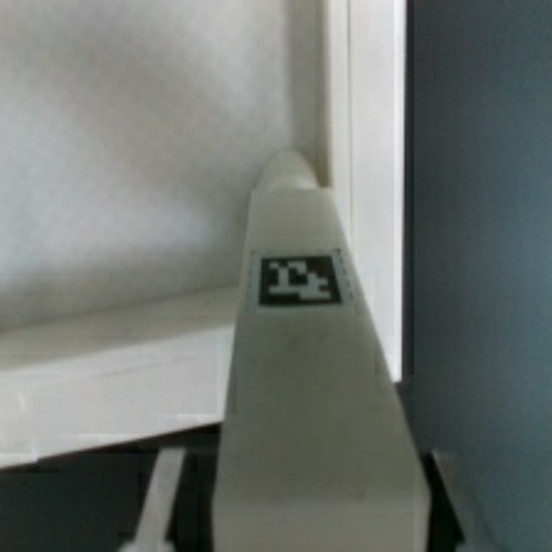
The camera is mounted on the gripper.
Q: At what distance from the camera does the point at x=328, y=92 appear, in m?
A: 0.155
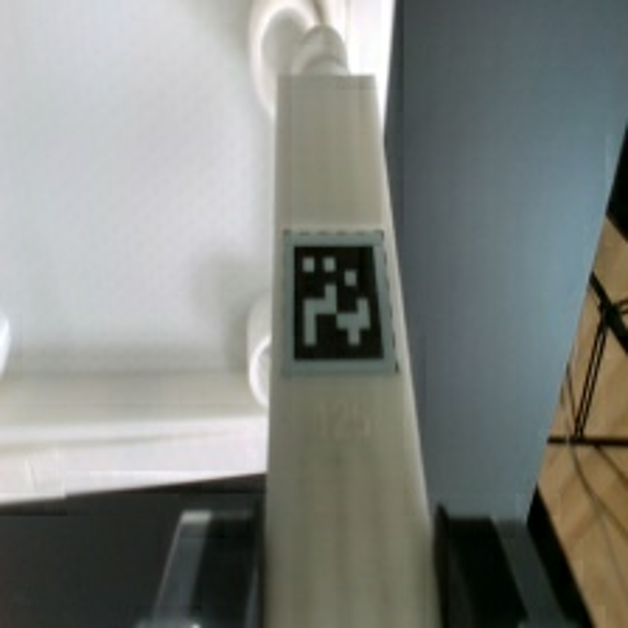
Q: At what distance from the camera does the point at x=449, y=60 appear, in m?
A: 0.238
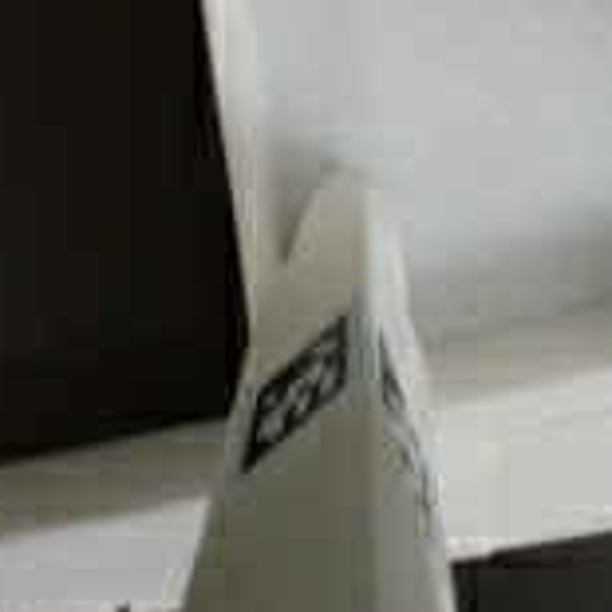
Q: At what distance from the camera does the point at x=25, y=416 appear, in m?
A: 0.212
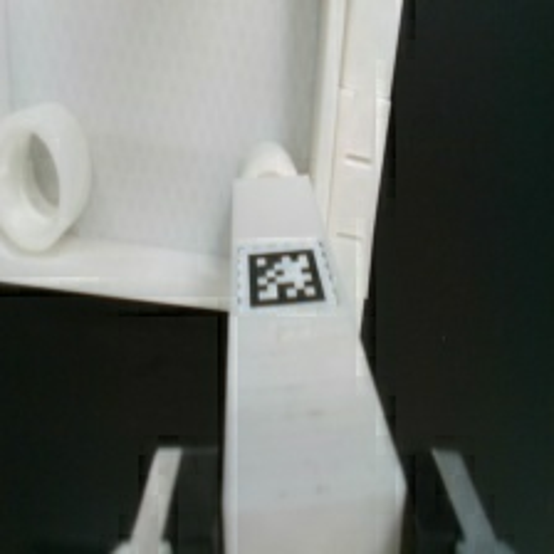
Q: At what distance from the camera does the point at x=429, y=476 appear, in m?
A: 0.079
